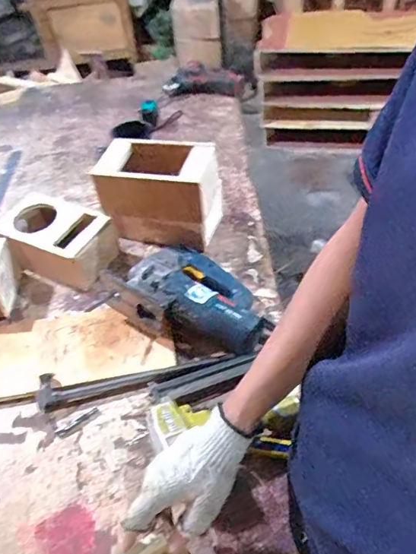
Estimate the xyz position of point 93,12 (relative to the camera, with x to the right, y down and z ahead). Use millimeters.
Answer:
(-484, -1122, 2065)

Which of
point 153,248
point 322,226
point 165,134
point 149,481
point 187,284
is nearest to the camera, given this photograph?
point 149,481

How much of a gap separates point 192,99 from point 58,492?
0.96 m

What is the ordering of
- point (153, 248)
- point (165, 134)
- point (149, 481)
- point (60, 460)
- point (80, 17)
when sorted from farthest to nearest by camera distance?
point (80, 17) > point (165, 134) > point (153, 248) > point (60, 460) > point (149, 481)

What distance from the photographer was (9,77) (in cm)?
225.4

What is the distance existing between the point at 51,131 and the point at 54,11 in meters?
1.29

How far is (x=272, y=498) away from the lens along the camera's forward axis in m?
0.58

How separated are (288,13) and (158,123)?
106.9 centimetres

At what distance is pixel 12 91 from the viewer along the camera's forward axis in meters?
2.16

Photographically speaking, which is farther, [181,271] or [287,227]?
[287,227]

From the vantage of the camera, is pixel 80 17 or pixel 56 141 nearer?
pixel 56 141

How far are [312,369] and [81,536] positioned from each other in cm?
36.3

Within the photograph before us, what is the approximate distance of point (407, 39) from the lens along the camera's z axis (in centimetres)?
183.7

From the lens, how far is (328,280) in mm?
478

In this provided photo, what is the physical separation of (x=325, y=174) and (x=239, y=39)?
0.80 meters

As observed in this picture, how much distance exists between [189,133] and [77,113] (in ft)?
1.08

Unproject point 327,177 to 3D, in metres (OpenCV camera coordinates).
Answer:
(0.510, -0.422, 2.031)

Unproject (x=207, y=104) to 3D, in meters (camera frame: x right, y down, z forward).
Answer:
(-0.001, -0.431, 1.204)

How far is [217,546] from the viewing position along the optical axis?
55.4 centimetres

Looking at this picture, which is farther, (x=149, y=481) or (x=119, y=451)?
(x=119, y=451)

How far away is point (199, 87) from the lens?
4.004 ft

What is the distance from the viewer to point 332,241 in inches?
19.22

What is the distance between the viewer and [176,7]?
2.17 meters
